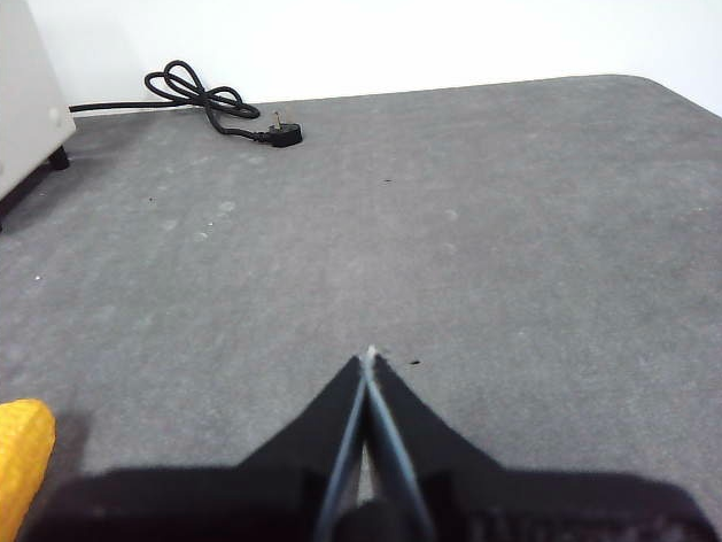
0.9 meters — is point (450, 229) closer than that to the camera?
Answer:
yes
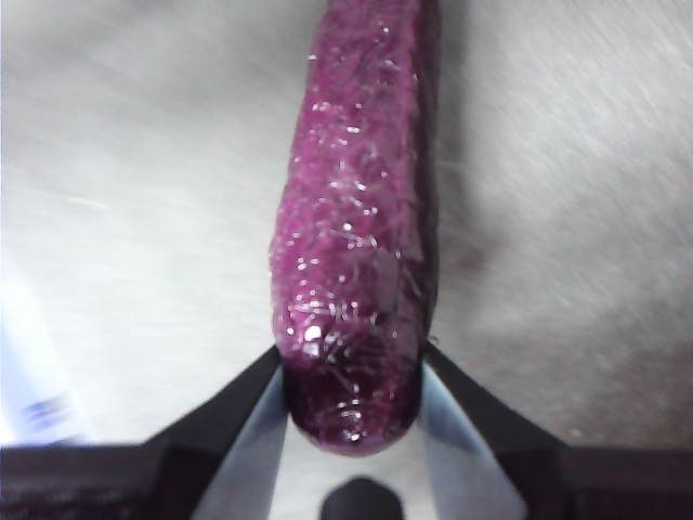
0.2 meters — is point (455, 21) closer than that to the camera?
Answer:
yes
